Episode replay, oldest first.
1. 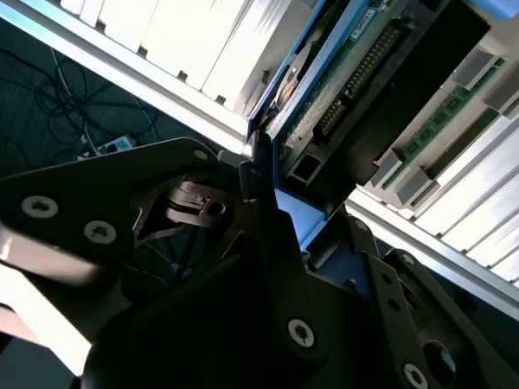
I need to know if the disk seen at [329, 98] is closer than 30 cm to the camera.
yes
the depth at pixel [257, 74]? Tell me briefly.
30.3 cm from the camera.
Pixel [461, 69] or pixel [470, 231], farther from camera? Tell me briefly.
Pixel [470, 231] lies farther out.
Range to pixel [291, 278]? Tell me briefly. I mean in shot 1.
It's about 7.8 cm away.
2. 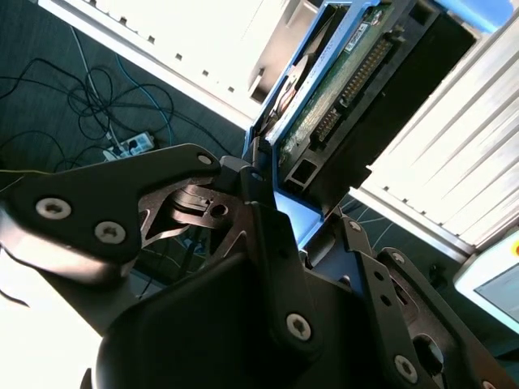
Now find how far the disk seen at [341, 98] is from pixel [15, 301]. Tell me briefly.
It's about 11.6 cm.
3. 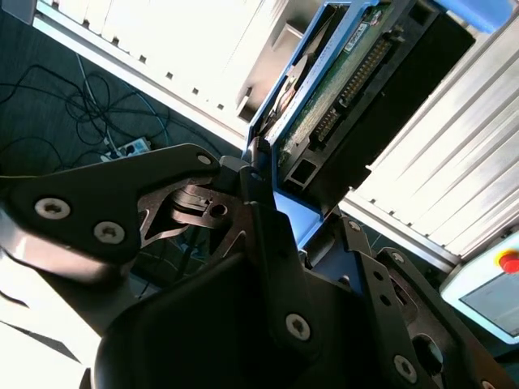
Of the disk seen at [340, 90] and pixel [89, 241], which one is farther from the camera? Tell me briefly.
Farther: the disk seen at [340, 90]
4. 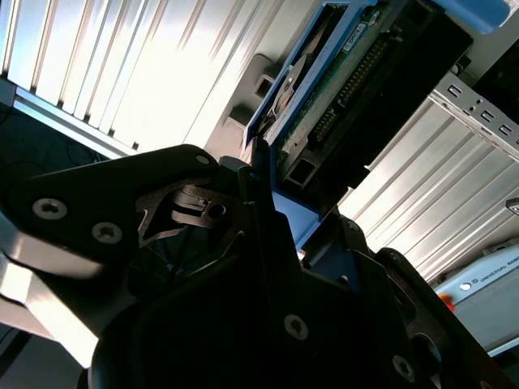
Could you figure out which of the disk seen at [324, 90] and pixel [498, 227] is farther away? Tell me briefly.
Looks like pixel [498, 227].
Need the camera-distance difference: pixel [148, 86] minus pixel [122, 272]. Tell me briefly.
It's 37.4 cm farther away.
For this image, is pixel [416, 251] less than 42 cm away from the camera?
no
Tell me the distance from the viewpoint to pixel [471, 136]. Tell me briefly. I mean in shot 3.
It's 45.0 cm away.
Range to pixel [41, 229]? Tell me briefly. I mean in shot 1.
I'd say 6.3 cm.
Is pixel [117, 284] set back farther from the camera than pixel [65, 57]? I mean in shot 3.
no
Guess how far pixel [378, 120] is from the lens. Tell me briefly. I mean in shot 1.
It's 11.5 cm away.
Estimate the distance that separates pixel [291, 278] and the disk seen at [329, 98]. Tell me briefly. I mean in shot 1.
roughly 7.3 cm
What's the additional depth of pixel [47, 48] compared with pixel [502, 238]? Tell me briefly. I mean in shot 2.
Approximately 70.3 cm.
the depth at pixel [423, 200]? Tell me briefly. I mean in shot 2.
Its depth is about 50.7 cm.
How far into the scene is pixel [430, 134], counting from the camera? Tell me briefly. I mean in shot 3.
That's 45.3 cm.
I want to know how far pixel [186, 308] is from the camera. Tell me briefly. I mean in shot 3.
Roughly 6.6 cm from the viewpoint.
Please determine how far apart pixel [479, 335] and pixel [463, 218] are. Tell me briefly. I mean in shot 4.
Close to 26.9 cm.
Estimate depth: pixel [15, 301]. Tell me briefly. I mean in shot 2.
7.4 cm from the camera.
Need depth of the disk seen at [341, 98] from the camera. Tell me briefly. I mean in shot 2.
Somewhere near 11.9 cm.
